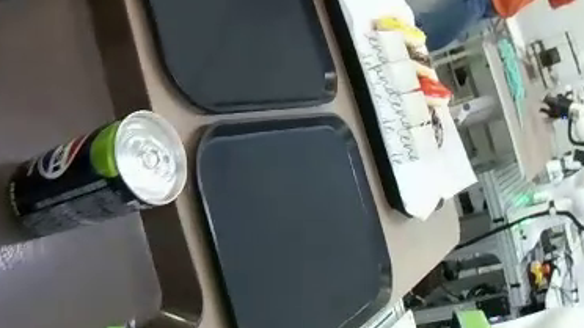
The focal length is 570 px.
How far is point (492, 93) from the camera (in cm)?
238.3
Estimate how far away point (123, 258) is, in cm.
41.1
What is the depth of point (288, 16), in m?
0.716
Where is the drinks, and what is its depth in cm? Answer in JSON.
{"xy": [98, 176], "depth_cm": 28.7}
